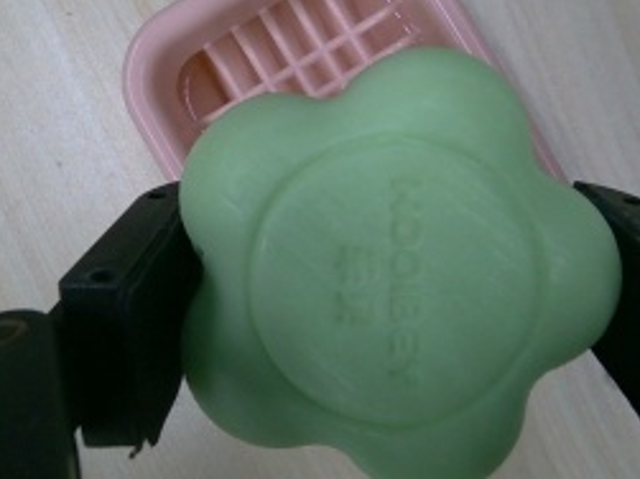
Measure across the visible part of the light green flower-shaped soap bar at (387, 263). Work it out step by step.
True span ≈ 5.6 cm
Opposite edges: (206, 267), (619, 260)
Apparent span = √((619 - 206)² + (267 - 260)²) = 413 px
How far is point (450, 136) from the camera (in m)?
0.07
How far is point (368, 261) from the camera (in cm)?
6.8
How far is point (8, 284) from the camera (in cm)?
17.3
